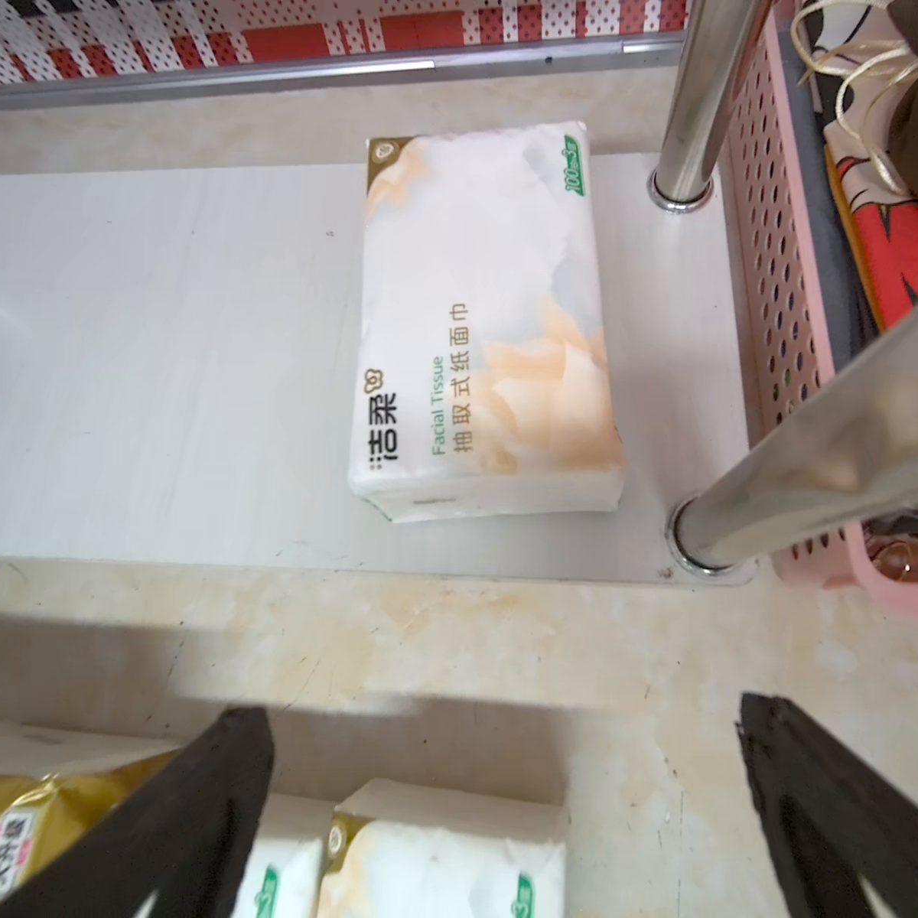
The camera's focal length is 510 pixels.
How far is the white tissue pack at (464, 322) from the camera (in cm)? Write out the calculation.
Physical span ≈ 8.0 cm
Edges: (362, 328), (600, 315)
Apparent span = √((600 - 362)² + (328 - 315)²) = 238 px
Depth = focal length × physical span / apparent span = 510 × 8.0 / 238 = 17.1 cm
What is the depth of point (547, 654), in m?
0.253
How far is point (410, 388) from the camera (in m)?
0.167
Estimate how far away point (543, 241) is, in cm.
17.7
